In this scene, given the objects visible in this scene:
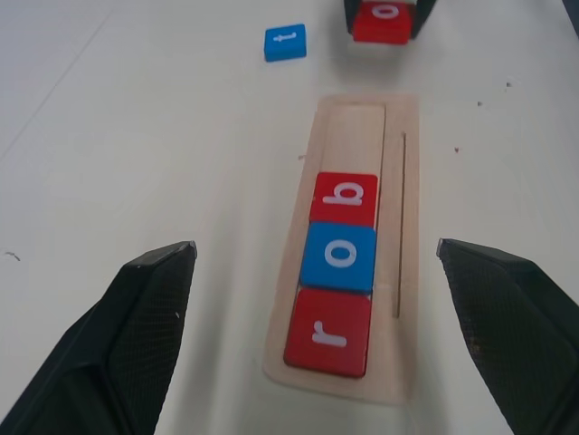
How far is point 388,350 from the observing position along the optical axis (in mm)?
119

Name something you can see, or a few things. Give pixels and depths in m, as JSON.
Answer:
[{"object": "wooden tray", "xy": [401, 190], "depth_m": 0.156}, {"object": "letter blocks", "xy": [342, 258], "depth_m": 0.133}]

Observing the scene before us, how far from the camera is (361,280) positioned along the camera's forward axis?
127 mm

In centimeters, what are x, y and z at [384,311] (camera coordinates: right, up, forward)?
(3.4, -3.3, 12.6)

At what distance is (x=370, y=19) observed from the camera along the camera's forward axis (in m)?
0.180

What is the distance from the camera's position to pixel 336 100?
0.669 feet

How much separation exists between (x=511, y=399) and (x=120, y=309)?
7.9 centimetres

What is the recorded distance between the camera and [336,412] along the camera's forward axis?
116 millimetres

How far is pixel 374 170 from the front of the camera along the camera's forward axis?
166 mm

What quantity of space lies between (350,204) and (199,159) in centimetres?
9.7

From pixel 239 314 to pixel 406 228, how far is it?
0.077m

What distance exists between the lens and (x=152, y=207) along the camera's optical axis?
0.610 feet

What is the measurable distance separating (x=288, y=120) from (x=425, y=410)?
0.155 meters

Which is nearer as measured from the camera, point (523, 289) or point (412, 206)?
point (523, 289)

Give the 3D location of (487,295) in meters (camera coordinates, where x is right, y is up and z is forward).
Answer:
(0.045, -0.017, 0.079)

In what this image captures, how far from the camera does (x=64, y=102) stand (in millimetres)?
256

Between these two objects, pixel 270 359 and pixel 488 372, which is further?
pixel 270 359

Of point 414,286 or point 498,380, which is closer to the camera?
point 498,380
